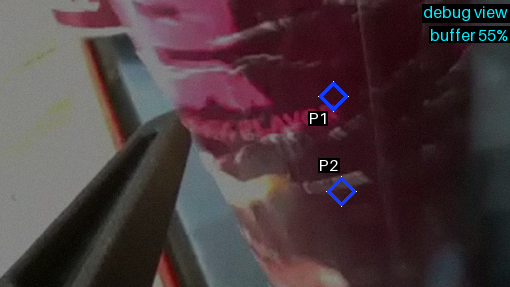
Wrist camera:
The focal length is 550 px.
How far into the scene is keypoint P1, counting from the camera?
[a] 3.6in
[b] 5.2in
[a]
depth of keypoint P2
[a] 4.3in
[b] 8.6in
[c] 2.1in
[a]
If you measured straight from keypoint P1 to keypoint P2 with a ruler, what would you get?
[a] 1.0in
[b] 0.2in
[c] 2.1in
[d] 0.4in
[a]
